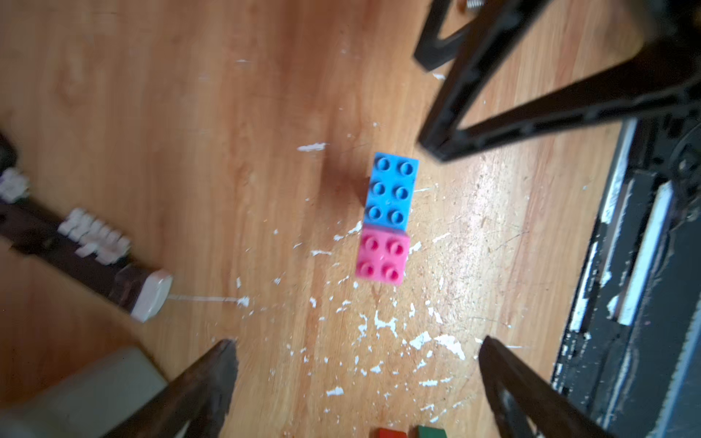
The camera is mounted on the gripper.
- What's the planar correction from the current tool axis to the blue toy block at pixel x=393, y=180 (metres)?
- right by 0.026 m / up by 0.030 m
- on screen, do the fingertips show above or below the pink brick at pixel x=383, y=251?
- below
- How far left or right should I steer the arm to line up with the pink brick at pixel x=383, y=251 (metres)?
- right by 0.019 m
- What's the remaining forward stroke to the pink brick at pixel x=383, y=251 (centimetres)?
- around 6.8 cm
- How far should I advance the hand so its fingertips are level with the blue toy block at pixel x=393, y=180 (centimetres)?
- around 9.7 cm
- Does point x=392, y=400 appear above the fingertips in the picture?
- no
